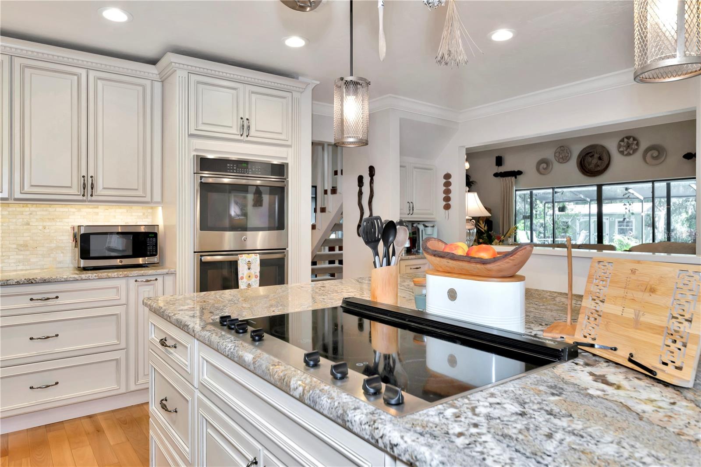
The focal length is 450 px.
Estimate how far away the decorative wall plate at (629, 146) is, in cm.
755.2
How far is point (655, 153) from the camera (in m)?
7.222
